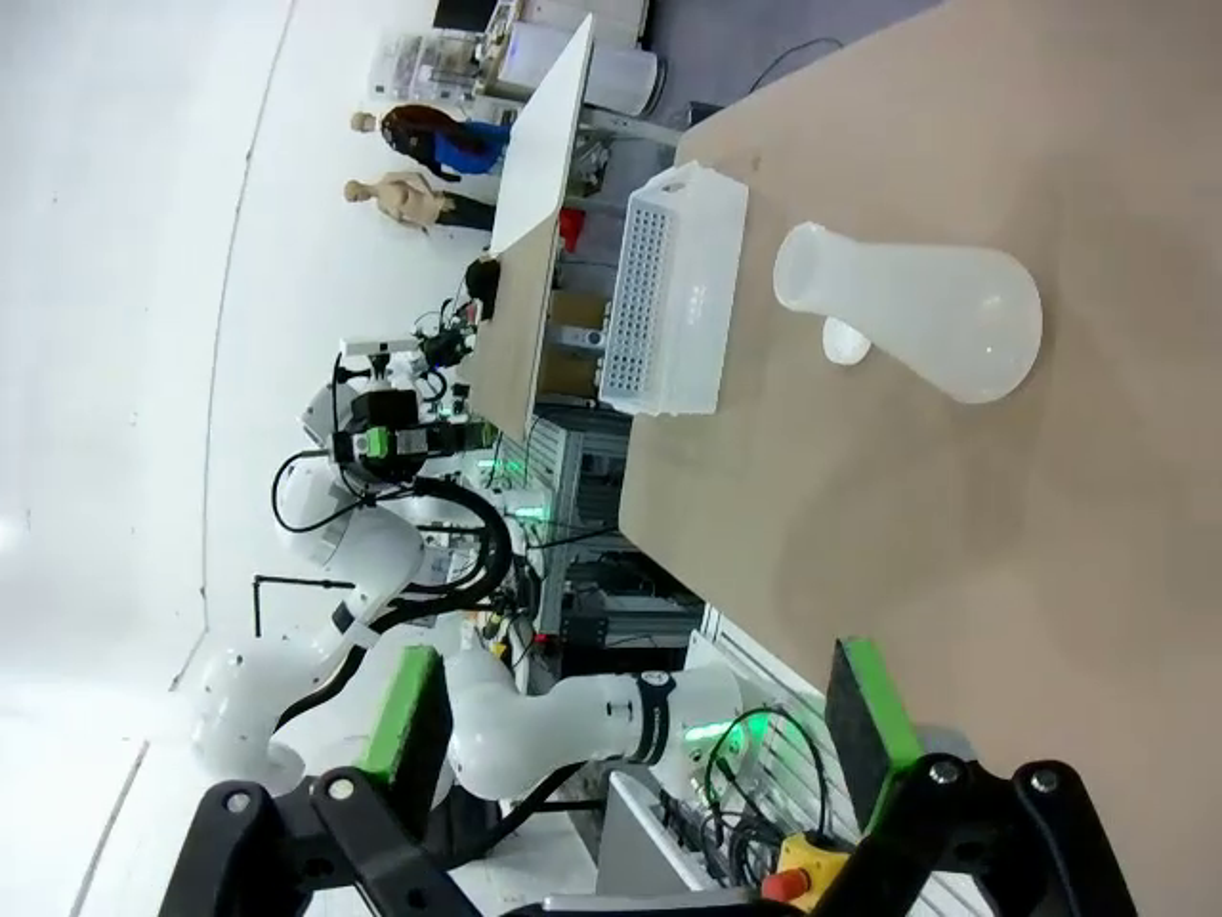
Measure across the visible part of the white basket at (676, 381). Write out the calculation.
Real span: about 27.9 cm
Edge pixels: (655, 413), (694, 164)
Span in pixels = sqrt((694 - 655)^2 + (413 - 164)^2) = 252 px
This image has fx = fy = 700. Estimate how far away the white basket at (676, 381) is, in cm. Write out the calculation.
Depth = focal length * real span / span in pixels = 700 * 27.9 / 252 = 77.5 cm
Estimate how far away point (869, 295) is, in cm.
34.6
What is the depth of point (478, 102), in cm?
384.7
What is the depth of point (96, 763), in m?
2.34
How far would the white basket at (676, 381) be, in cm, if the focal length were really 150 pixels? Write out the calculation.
Depth = focal length * real span / span in pixels = 150 * 27.9 / 252 = 16.6 cm
